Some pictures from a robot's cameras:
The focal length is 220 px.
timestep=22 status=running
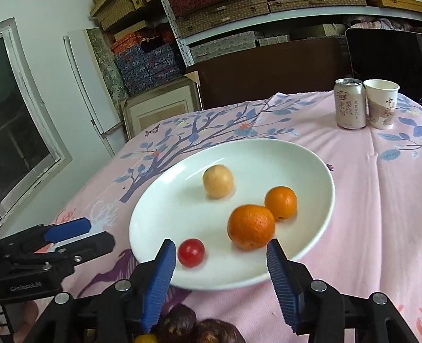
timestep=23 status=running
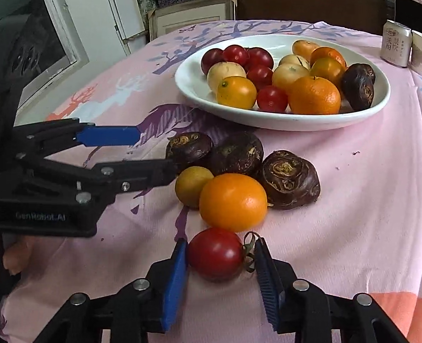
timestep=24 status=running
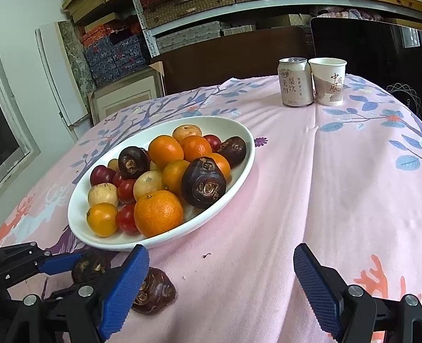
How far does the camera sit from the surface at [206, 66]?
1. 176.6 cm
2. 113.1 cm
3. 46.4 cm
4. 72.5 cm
2
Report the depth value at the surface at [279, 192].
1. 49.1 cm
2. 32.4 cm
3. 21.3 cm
3
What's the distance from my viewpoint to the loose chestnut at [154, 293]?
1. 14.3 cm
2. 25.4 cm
1
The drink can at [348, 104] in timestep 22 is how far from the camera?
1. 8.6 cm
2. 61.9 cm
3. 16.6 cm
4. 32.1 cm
4
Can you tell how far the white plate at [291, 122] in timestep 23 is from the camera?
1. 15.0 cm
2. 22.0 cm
1
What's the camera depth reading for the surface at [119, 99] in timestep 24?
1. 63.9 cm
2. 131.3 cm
2
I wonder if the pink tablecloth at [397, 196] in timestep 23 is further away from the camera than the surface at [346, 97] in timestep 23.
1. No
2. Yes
1
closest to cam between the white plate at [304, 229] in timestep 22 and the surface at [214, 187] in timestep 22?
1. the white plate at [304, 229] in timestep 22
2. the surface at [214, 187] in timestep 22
1
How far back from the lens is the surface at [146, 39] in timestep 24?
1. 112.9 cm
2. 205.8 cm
1
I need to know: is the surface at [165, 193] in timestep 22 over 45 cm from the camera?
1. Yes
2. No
2
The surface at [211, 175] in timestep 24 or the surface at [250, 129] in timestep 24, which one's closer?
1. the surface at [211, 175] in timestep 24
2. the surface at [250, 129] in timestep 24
1
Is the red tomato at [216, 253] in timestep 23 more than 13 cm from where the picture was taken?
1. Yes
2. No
2
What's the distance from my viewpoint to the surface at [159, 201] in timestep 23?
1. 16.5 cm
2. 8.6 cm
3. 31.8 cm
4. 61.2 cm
1
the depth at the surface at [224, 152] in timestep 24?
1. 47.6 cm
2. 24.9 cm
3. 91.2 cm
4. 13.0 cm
2
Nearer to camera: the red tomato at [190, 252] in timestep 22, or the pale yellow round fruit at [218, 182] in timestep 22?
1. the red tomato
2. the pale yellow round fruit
1
